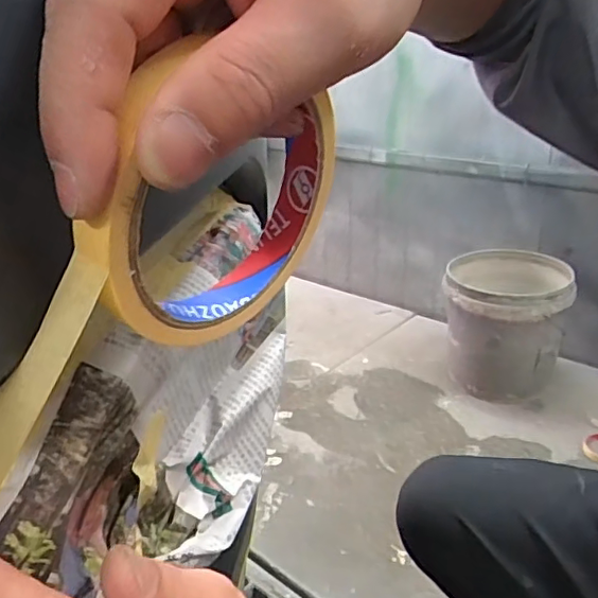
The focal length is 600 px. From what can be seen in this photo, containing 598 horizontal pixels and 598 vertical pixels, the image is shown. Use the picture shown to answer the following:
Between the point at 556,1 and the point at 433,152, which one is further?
the point at 433,152

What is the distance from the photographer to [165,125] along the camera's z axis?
13.6cm

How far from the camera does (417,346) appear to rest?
5.197 feet

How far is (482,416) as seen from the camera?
1302 millimetres

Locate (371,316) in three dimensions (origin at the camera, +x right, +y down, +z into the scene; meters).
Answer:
(0.215, 0.052, 1.786)

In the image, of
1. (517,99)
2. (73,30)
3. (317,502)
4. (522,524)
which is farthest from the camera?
(317,502)

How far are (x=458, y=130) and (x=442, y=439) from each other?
0.748m

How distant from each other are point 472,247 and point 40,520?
159.8 cm

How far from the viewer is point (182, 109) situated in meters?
0.137

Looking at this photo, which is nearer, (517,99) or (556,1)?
(556,1)

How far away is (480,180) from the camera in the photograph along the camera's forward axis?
5.076ft

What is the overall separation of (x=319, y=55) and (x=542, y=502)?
560mm

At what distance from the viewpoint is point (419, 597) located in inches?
34.81

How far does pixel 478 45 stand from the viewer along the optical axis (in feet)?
1.162

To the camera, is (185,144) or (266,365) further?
(266,365)

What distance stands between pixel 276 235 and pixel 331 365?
132.9cm

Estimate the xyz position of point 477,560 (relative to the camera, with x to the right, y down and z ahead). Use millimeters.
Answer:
(174, 255, 588)

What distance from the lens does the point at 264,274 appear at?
22.0cm

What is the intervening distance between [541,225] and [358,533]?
838 millimetres

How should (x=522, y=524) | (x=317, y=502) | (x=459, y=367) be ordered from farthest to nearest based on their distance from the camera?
(x=459, y=367) > (x=317, y=502) > (x=522, y=524)

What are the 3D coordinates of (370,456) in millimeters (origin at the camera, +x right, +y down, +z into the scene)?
(141, 311, 1191)

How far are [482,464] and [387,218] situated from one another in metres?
1.146

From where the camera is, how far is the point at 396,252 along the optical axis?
1.781 m
